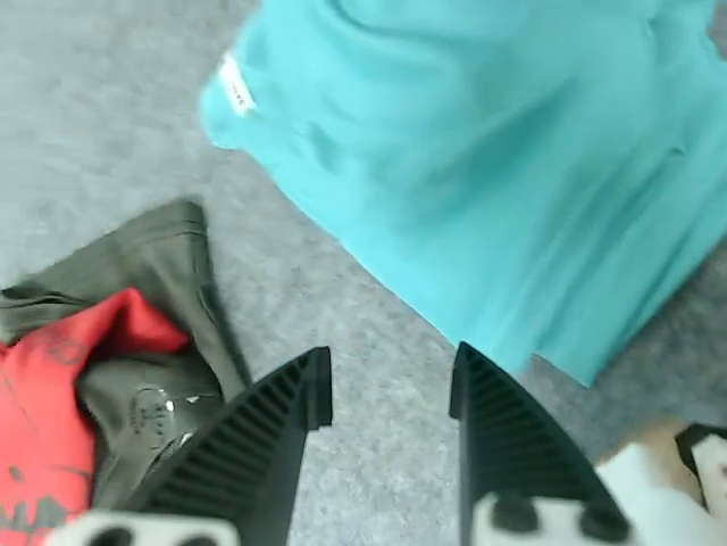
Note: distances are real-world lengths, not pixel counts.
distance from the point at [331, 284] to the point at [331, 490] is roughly 4.1 inches
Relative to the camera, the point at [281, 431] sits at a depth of 3.9 inches.
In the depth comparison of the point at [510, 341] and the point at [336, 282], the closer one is the point at [510, 341].
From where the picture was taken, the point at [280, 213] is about 10.3 inches away.
